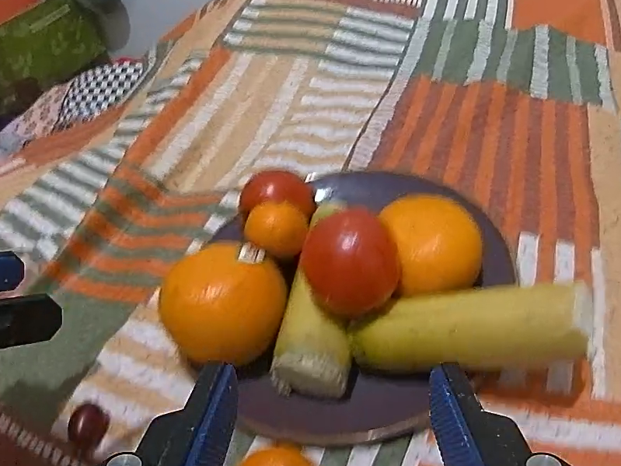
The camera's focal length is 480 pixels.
Input: The tomato @ (350, 260) width?
Output: approx. 4.2 centimeters
Input: The bed cover @ (544, 95) is how far from the tomato @ (350, 260)?
Output: approx. 30.7 centimeters
Input: closer to camera: the bed cover or the tomato @ (350, 260)?
Output: the tomato
